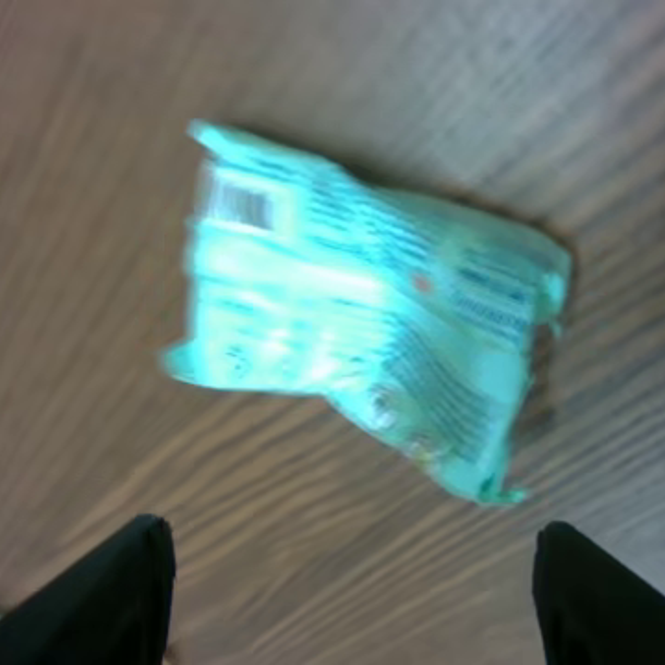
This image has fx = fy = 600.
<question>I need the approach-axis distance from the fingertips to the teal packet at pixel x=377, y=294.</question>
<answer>about 3 inches</answer>
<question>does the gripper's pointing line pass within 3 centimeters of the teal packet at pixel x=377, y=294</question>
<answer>yes</answer>
